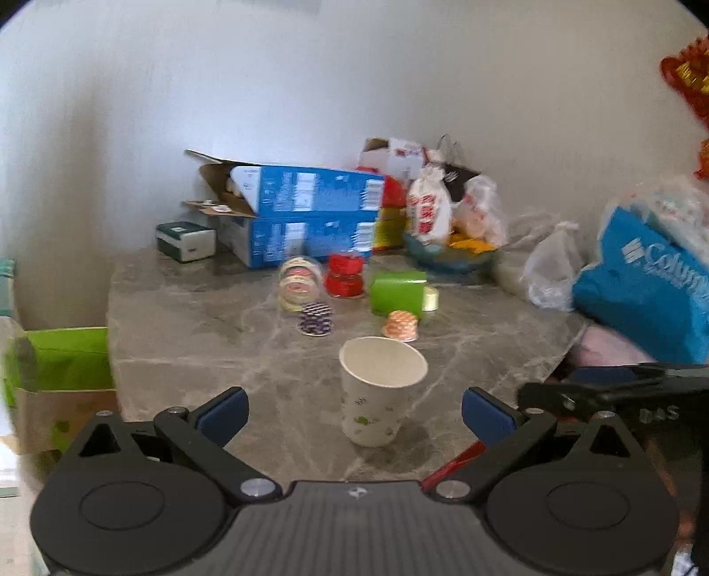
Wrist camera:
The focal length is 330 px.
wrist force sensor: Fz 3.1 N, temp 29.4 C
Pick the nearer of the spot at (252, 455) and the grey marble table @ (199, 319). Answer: The spot at (252, 455).
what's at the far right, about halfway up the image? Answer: It's a bright blue bag with white Columbia lettering.
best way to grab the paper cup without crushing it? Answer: grip the sides gently
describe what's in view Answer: A black two-finger gripper faces a white paper cup on a grey marble-look table, with jars, boxes and plastic bags further back.
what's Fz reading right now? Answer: Fz is reading 3.1 N.
